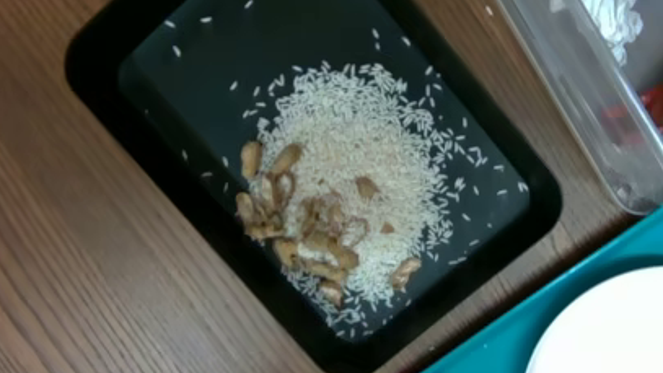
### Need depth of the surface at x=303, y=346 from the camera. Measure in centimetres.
approx. 34.6 centimetres

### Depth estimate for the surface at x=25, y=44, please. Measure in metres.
approx. 0.382 metres

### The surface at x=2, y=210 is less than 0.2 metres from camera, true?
no

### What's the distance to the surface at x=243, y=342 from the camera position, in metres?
approx. 0.377 metres

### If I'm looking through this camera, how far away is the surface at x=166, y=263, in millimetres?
approx. 380 millimetres

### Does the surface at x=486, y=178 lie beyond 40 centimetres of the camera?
no

